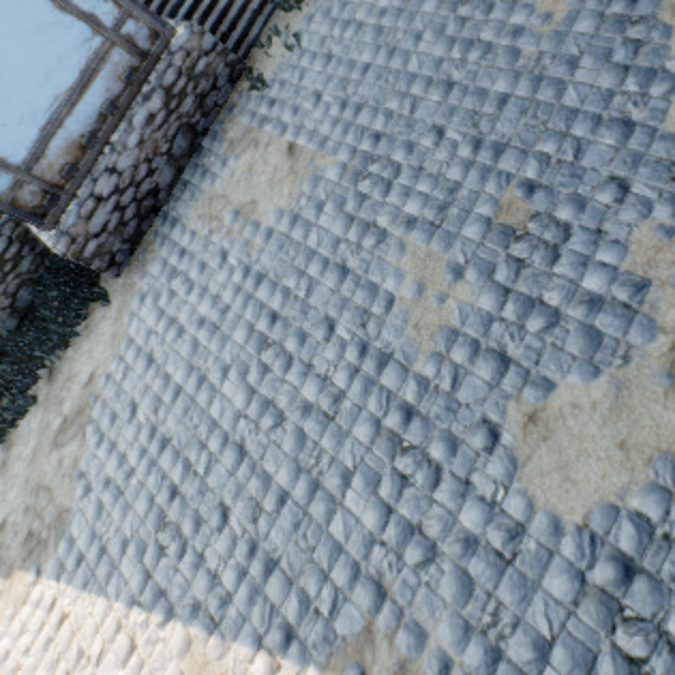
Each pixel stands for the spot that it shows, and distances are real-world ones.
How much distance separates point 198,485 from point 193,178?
392 cm

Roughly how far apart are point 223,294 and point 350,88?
2765 millimetres

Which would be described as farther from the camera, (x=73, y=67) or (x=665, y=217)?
(x=73, y=67)

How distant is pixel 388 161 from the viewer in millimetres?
6874

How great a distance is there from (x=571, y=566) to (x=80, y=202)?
679 cm

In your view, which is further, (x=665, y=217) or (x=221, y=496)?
(x=221, y=496)

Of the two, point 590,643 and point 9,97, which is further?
point 9,97

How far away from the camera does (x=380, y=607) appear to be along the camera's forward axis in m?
5.67

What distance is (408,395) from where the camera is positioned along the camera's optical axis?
6.00 m

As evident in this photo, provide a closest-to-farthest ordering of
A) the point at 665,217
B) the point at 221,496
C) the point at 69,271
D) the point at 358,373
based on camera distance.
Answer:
the point at 665,217 < the point at 358,373 < the point at 221,496 < the point at 69,271

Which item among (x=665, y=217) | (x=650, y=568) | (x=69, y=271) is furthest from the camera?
(x=69, y=271)

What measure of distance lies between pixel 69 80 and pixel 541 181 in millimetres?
5705

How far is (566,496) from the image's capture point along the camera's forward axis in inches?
196

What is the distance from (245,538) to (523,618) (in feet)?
8.82

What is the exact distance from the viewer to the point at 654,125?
5.20 meters

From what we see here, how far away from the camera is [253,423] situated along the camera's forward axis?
702 centimetres

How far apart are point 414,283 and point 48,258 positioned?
630cm

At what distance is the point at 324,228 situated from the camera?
23.6 ft

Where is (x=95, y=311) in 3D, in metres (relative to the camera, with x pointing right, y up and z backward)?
(-3.19, 0.42, -9.36)

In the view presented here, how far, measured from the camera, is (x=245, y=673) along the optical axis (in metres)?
6.30

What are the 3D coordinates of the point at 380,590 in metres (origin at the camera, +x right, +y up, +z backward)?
(0.35, -1.87, -5.71)

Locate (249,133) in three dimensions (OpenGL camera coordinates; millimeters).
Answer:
(-1119, 2620, -8482)

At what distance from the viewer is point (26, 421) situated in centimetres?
953
